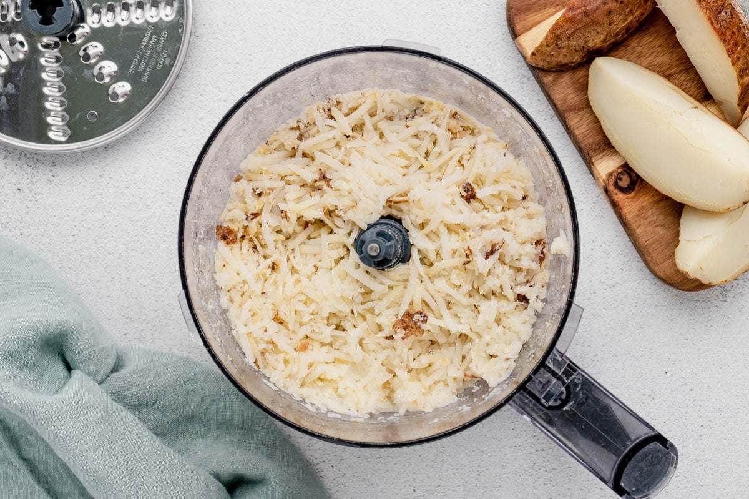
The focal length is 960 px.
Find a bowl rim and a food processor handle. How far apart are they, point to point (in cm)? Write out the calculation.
Bowl rim: at (438, 60), depth ≈ 48.2 cm
Food processor handle: at (597, 428), depth ≈ 49.9 cm
Offset across the image ≈ 20.6 cm
Depth offset = 49.9 - 48.2 = 1.7 cm
Distance = √(offset across the image² + depth offset²) = √(20.6² + 1.7²) = 20.7 cm
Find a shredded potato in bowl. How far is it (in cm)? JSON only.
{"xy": [397, 306], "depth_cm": 49.6}
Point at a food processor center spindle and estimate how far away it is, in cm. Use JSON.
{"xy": [383, 244], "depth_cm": 47.1}
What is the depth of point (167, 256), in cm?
56.7
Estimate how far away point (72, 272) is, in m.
0.576
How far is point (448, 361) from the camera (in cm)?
49.4
